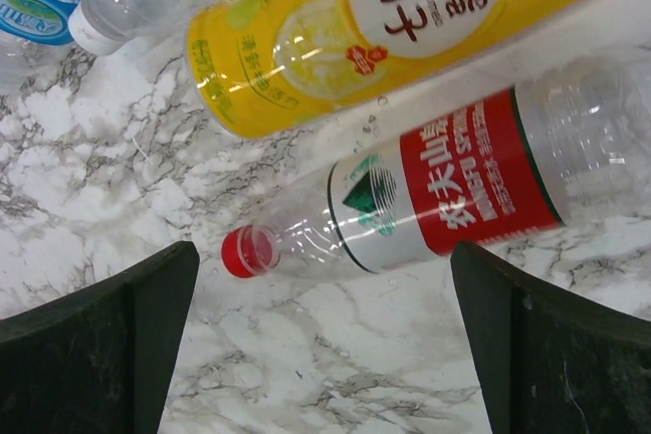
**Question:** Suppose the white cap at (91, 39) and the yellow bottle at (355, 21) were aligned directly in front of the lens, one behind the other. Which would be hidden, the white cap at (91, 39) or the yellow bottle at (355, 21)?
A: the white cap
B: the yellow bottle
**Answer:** A

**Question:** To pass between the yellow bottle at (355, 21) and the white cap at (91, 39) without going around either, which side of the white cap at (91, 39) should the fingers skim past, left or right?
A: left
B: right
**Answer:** B

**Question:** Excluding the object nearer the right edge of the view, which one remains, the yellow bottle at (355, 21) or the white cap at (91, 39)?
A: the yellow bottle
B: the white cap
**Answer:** B

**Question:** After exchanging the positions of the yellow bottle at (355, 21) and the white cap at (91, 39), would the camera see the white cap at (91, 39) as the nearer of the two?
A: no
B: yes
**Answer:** B

